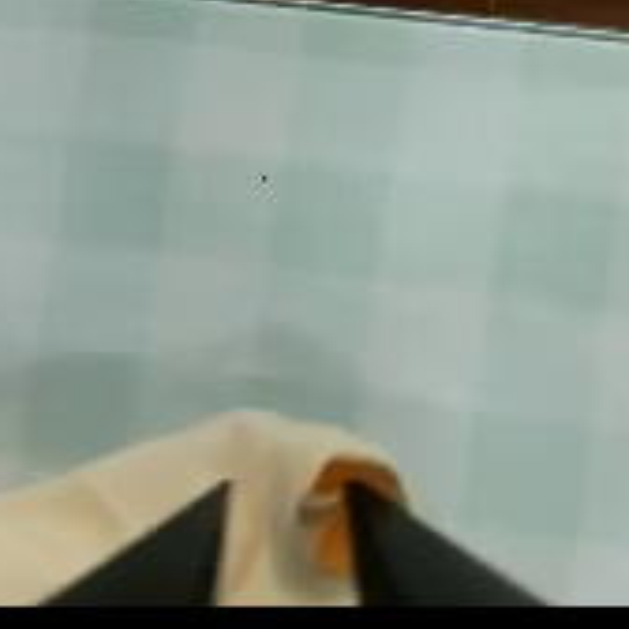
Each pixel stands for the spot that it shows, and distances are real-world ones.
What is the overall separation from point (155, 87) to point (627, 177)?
0.17 metres

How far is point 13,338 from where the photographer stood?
306mm

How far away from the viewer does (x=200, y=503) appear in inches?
6.90

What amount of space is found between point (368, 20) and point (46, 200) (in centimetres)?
13.6

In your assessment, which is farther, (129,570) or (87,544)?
(87,544)

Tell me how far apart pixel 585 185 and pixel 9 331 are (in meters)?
0.21

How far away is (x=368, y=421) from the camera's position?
11.86 inches

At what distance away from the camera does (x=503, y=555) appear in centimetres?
29.4

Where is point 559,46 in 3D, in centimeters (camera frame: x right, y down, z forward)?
(8.9, -9.7, 31.8)

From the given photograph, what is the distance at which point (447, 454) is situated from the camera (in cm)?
29.9

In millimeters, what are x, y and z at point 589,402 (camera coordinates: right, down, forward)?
(95, 31, 301)

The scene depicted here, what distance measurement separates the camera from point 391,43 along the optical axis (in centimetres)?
32.0

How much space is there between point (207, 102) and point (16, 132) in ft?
0.24

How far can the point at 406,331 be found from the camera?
0.31 meters

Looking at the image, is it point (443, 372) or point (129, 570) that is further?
point (443, 372)

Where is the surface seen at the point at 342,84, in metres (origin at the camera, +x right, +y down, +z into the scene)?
(0.010, -0.085, 0.320)

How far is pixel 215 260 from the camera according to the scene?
0.31 m

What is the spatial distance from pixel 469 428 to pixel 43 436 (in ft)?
0.50

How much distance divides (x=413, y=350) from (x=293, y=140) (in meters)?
0.09

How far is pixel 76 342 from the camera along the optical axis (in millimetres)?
306
